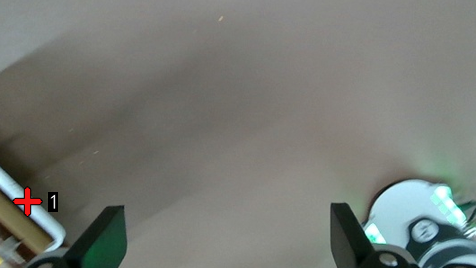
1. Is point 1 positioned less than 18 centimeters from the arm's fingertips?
Nope.
